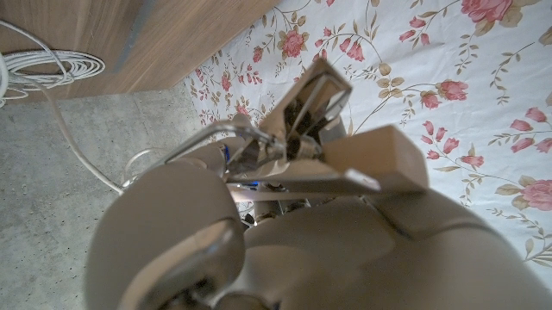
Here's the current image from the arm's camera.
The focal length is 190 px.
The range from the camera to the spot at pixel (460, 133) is 33.2 cm.
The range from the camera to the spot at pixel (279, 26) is 48.7 cm.
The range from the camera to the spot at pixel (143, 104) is 78.8 cm.
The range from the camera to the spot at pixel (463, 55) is 30.1 cm.
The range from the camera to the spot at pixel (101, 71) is 49.9 cm.
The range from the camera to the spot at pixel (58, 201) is 59.8 cm.
